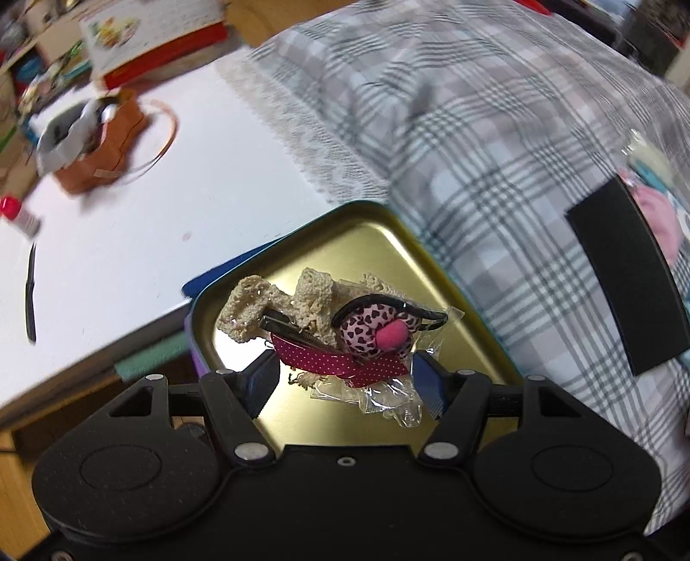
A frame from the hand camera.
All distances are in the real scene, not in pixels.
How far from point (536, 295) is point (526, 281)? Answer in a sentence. The segment joining point (526, 281) and point (536, 295) has a length of 1.5 cm.
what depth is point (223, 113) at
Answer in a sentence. From where the picture was taken, point (223, 113) is about 39.3 cm away.
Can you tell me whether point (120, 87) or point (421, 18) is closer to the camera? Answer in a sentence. Looking at point (120, 87) and point (421, 18), what sits nearer the lens is point (421, 18).
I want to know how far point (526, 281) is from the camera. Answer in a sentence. The depth at point (526, 281) is 23.6 cm.
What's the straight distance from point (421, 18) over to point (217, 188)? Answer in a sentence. From point (421, 18) to point (217, 188) it is 37.6 cm.
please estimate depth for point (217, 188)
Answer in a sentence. Point (217, 188) sits 34.2 cm from the camera.
